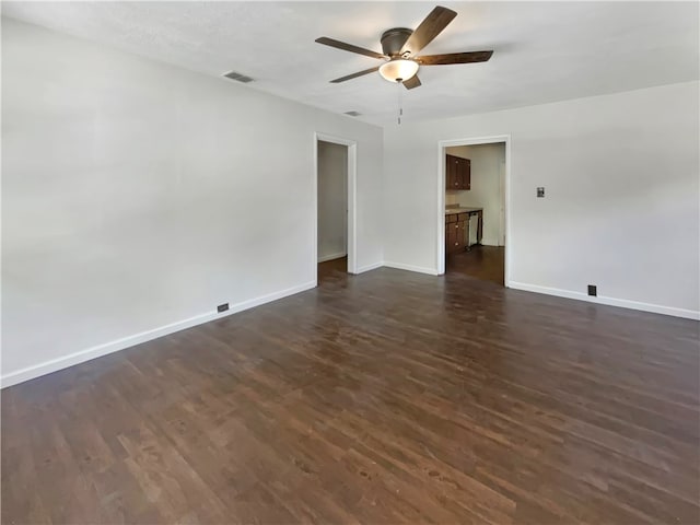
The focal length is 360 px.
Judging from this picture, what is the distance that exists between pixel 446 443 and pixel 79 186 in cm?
319

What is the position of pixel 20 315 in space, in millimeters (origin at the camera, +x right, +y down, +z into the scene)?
(-2392, 385, 2633)

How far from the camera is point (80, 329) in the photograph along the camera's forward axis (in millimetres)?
2947

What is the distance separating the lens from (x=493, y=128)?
5004 mm

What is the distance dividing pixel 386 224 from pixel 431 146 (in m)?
1.52

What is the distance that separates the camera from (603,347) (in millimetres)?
3174

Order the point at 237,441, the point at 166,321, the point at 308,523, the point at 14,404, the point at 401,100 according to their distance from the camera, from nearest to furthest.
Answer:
the point at 308,523 < the point at 237,441 < the point at 14,404 < the point at 166,321 < the point at 401,100

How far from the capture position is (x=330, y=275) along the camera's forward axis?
591 centimetres

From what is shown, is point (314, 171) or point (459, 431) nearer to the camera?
point (459, 431)

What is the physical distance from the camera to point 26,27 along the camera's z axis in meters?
2.53

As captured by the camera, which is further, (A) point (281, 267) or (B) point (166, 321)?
(A) point (281, 267)

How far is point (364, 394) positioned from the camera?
2.47m

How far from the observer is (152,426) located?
216 centimetres

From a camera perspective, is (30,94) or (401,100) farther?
(401,100)

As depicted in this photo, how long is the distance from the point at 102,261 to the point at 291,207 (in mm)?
2228

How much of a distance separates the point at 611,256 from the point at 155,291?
16.4 feet

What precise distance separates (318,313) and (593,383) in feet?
8.57

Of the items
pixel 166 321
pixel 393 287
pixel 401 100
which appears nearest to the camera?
pixel 166 321

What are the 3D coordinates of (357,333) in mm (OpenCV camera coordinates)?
(70, 690, 3549)

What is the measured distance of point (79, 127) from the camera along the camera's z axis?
2.80 metres

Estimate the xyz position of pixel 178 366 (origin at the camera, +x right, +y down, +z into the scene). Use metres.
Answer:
(-1.36, 0.83, 2.89)

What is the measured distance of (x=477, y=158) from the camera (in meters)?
8.56

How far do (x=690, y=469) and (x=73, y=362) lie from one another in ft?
13.3
